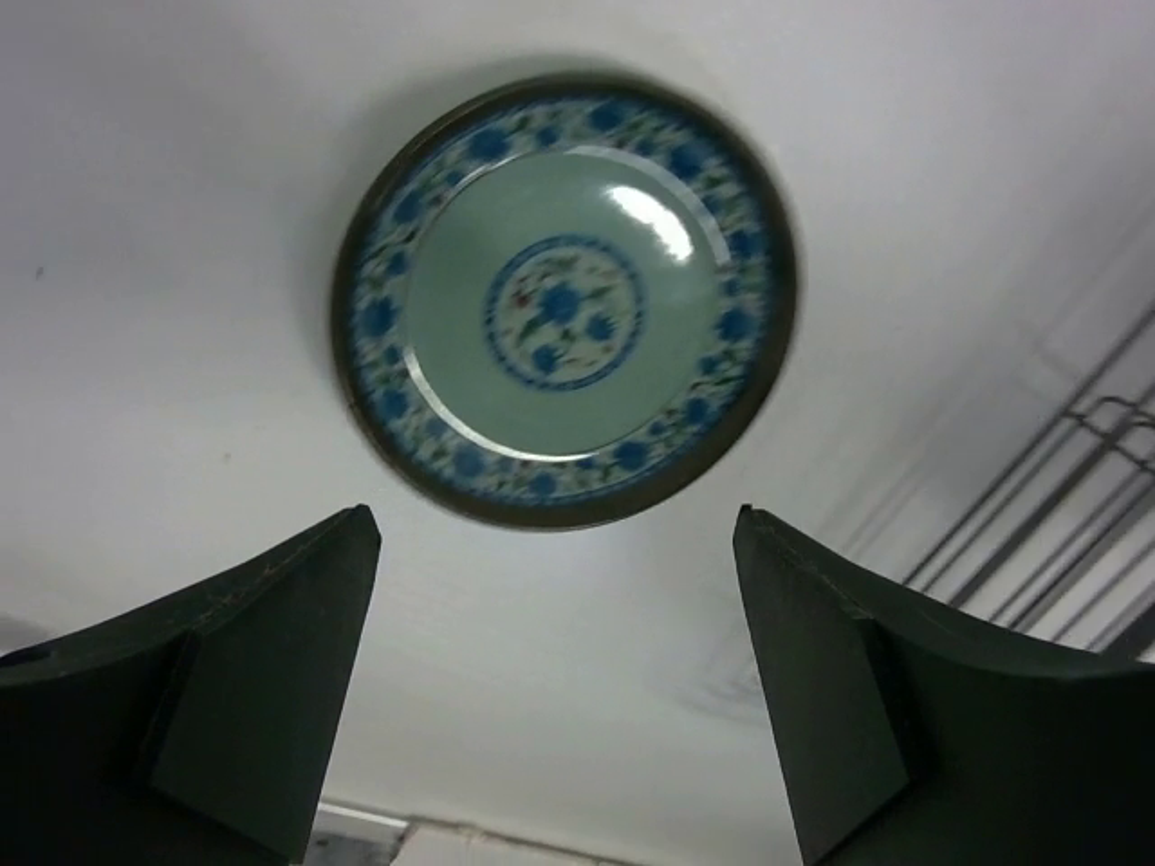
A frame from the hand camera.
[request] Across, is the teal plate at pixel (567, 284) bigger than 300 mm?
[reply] No.
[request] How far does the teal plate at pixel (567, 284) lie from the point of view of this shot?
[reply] Seen from the camera, the teal plate at pixel (567, 284) lies at a depth of 0.227 m.
